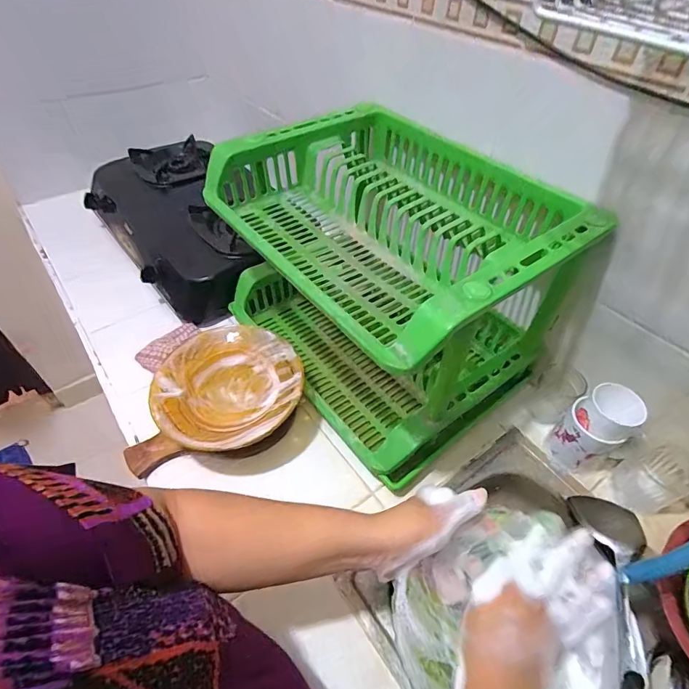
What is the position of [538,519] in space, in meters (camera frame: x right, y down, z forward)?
(0.194, 0.176, 0.401)

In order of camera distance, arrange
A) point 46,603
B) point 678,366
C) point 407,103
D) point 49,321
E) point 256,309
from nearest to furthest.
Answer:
point 46,603 < point 678,366 < point 256,309 < point 407,103 < point 49,321

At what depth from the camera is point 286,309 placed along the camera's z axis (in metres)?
0.858

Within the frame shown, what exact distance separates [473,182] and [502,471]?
1.533 feet

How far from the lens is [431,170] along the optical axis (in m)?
0.731

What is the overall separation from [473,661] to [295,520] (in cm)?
20.1

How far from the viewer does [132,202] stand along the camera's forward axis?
3.406 feet

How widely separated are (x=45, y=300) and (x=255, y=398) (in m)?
1.139

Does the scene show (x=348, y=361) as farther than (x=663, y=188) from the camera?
Yes

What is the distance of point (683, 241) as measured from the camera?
0.484 m

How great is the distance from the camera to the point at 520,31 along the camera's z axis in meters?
0.537

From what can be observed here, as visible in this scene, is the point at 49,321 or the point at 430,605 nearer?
the point at 430,605

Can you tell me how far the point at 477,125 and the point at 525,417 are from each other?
103.3cm

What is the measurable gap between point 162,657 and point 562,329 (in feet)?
2.170

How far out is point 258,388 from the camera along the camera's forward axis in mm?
649

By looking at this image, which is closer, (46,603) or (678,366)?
(46,603)

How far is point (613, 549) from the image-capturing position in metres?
0.533

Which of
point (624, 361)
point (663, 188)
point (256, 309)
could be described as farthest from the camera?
point (256, 309)

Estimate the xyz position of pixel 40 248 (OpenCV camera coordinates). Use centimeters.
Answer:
(-74.8, -23.4, 102.0)

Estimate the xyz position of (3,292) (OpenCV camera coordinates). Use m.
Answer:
(-1.082, -0.164, 1.312)

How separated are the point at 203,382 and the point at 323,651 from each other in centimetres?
41.1

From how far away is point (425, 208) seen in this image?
0.591 meters

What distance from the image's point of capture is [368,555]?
1.220 feet
